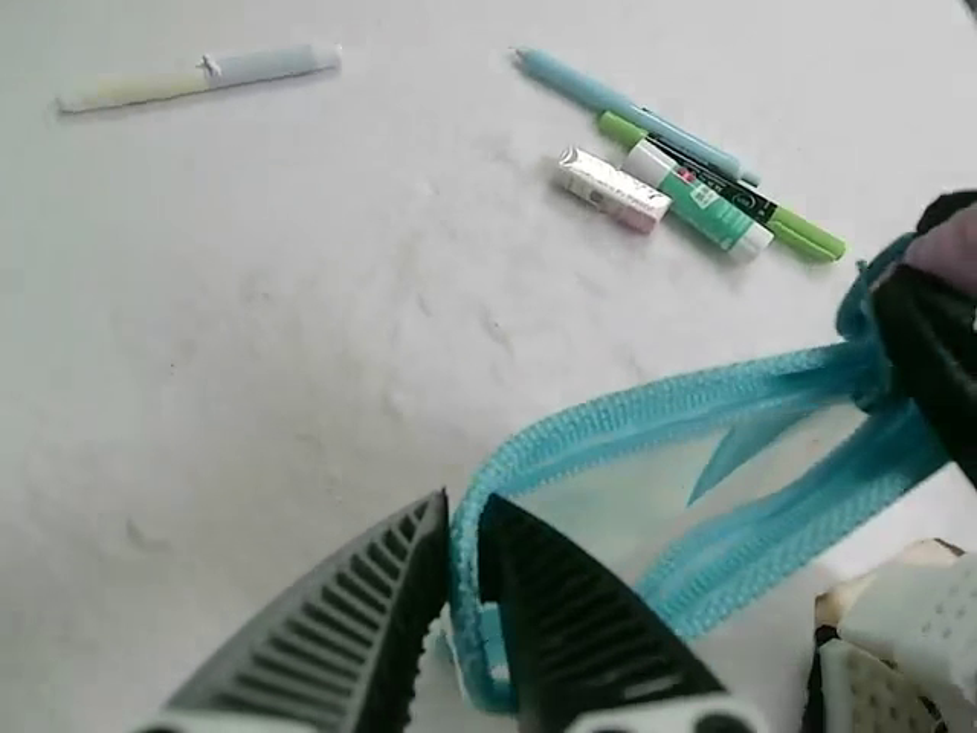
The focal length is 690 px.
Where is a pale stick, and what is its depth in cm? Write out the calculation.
Location: (199, 77)
Edges: (57, 101), (338, 50)
Size in the image = √((338 - 57)² + (101 - 50)²) = 286 px
Real size ≈ 13.8 cm
Distance from the camera = focal length · real size / size in the image = 690 · 13.8 / 286 = 33.3 cm
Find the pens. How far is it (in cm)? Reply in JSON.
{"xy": [695, 168], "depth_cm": 33.3}
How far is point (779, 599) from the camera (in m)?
0.299
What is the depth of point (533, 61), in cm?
34.7
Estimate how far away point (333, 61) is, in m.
0.345
